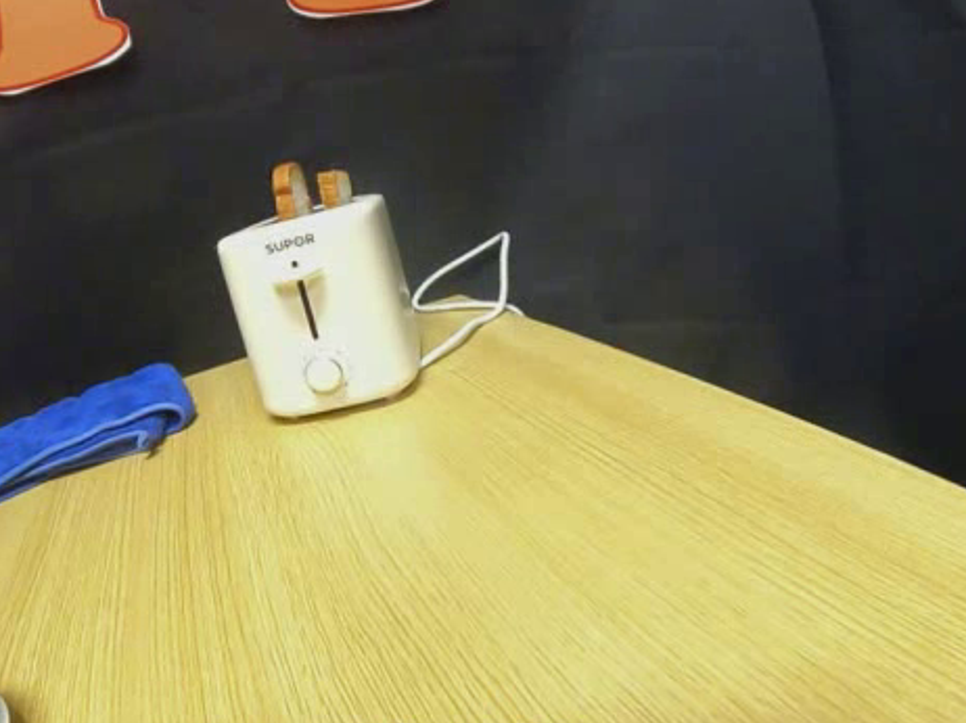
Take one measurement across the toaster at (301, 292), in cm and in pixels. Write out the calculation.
Physical span ≈ 13.9 cm
Edges: (235, 311), (403, 265)
Span in the image = √((403 − 235)² + (311 − 265)²) = 174 px
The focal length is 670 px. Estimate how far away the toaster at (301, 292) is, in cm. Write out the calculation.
Distance from the camera = focal length × physical span / span in the image = 670 × 13.9 / 174 = 53.5 cm
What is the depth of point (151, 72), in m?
0.558
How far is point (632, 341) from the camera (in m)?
0.866
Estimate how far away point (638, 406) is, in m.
0.434
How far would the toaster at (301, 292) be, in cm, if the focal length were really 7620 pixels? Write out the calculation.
Distance from the camera = focal length × physical span / span in the image = 7620 × 13.9 / 174 = 608.7 cm
